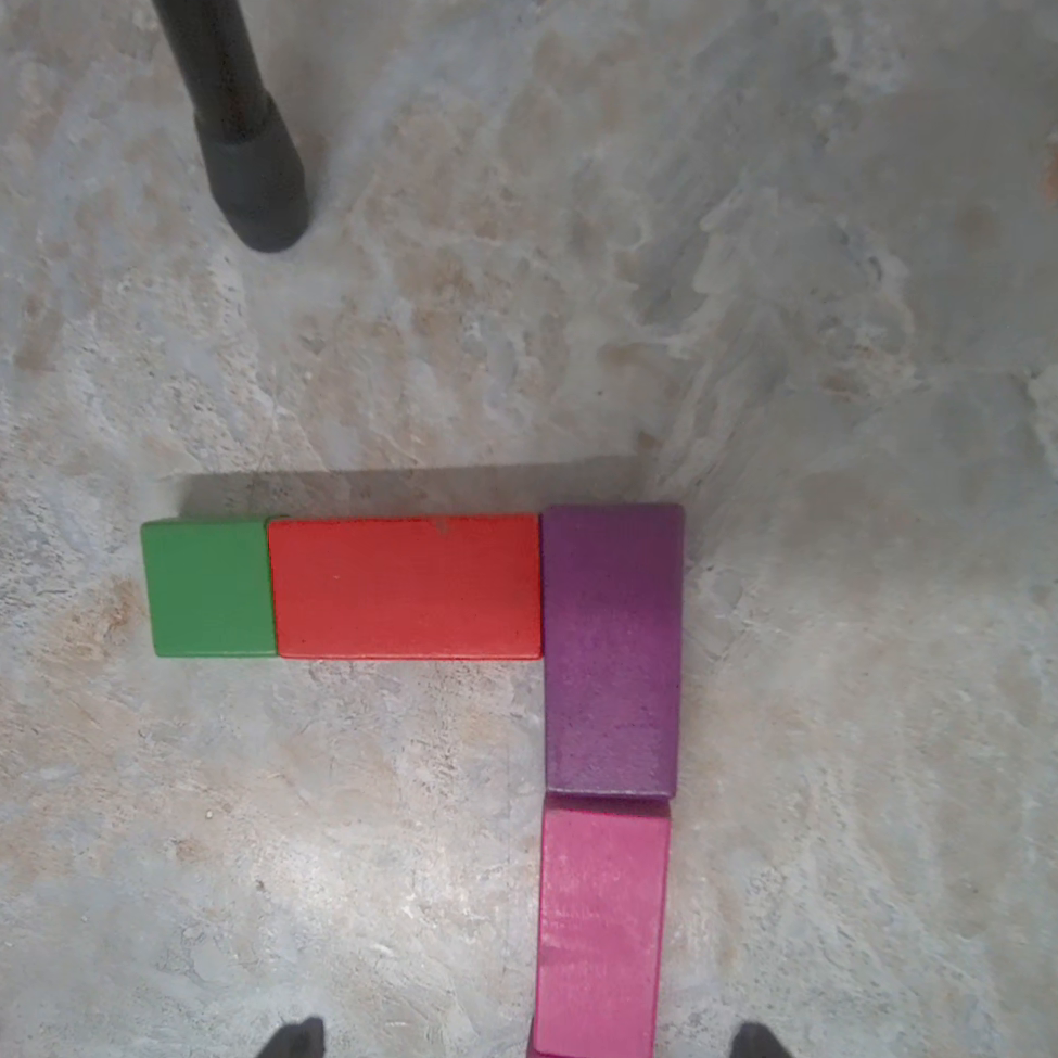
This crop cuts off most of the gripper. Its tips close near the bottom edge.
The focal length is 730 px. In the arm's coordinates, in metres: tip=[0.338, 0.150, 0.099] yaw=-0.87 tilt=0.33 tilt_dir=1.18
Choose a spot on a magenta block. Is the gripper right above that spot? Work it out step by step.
Magenta block: pixel (602, 837)
Where the gripper would land: (577, 810)
Offset right in the image ≈ 0.006 m
Offset up in the image ≈ -0.005 m
Image right, in the arm's axes = (cos(yaw), sin(yaw)) = (cos(-0.87), sin(-0.87)) = (0.645, -0.764)
Image up, in the arm's axes = (-sin(yaw), cos(yaw)) = (0.764, 0.645)
Move = offset right × image right + offset up × image up = 0.006 × (0.645, -0.764) + (-0.005) × (0.764, 0.645) = (0.000, -0.008) m
Target = tip + move = (0.338, 0.150) + (0.000, -0.008) = (0.338, 0.142) m
Length of the move = √(0.000² + (-0.008)²) = 0.008 m
Lined up (within 0.02 m)? 0.008 < 0.02, so yes
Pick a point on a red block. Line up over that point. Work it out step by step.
Red block: pixel (386, 588)
Where the gripper would land: (577, 810)
Offset right in the image ≈ -0.043 m
Offset up in the image ≈ 0.047 m
Image right, in the arm's axes = (cos(yaw), sin(yaw)) = (cos(-0.87), sin(-0.87)) = (0.645, -0.764)
Image up, in the arm's axes = (-sin(yaw), cos(yaw)) = (0.764, 0.645)
Move = offset right × image right + offset up × image up = -0.043 × (0.645, -0.764) + 0.047 × (0.764, 0.645) = (0.008, 0.063) m
Target = tip + move = (0.338, 0.150) + (0.008, 0.063) = (0.346, 0.213) m
Length of the move = √(0.008² + 0.063²) = 0.064 m
Already lined up (within 0.02 m)? 0.064 ≥ 0.02, so no
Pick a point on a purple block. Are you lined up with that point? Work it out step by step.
Purple block: pixel (610, 548)
Where the gripper would land: (577, 810)
Offset right in the image ≈ 0.007 m
Offset up in the image ≈ 0.056 m
Image right, in the arm's axes = (cos(yaw), sin(yaw)) = (cos(-0.87), sin(-0.87)) = (0.645, -0.764)
Image up, in the arm's axes = (-sin(yaw), cos(yaw)) = (0.764, 0.645)
Move = offset right × image right + offset up × image up = 0.007 × (0.645, -0.764) + 0.056 × (0.764, 0.645) = (0.047, 0.031) m
Target = tip + move = (0.338, 0.150) + (0.047, 0.031) = (0.385, 0.181) m
Length of the move = √(0.047² + 0.031²) = 0.056 m
Lined up (within 0.02 m)? 0.056 ≥ 0.02, so no
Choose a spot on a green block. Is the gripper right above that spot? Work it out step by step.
Green block: pixel (205, 561)
Where the gripper would land: (577, 810)
Offset right in the image ≈ -0.085 m
Offset up in the image ≈ 0.052 m
Image right, in the arm's axes = (cos(yaw), sin(yaw)) = (cos(-0.87), sin(-0.87)) = (0.645, -0.764)
Image up, in the arm's axes = (-sin(yaw), cos(yaw)) = (0.764, 0.645)
Move = offset right × image right + offset up × image up = -0.085 × (0.645, -0.764) + 0.052 × (0.764, 0.645) = (-0.015, 0.098) m
Target = tip + move = (0.338, 0.150) + (-0.015, 0.098) = (0.323, 0.248) m
Length of the move = √((-0.015)² + 0.098²) = 0.099 m
Lined up (within 0.02 m)? 0.099 ≥ 0.02, so no
